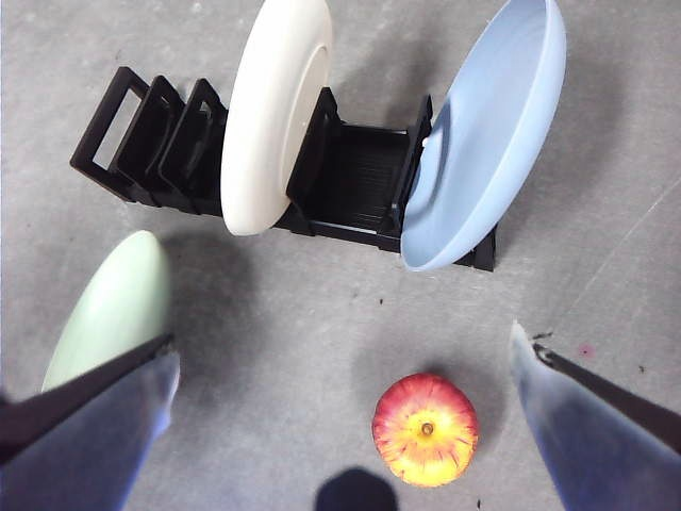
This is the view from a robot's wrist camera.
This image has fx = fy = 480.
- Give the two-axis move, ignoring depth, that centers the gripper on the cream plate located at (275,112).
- Left by 1.8in; up by 1.8in
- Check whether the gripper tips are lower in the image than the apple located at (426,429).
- No
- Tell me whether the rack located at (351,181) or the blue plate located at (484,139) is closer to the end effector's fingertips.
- The blue plate
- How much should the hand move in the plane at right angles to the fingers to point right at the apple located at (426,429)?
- Right by 1.9in; down by 5.6in
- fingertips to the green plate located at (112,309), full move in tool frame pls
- Left by 7.8in; down by 4.6in; forward by 9.6in
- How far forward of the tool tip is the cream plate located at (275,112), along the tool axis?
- About 7.5in
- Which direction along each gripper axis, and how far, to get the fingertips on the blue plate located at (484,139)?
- Right by 4.0in; up by 0.9in; forward by 9.8in
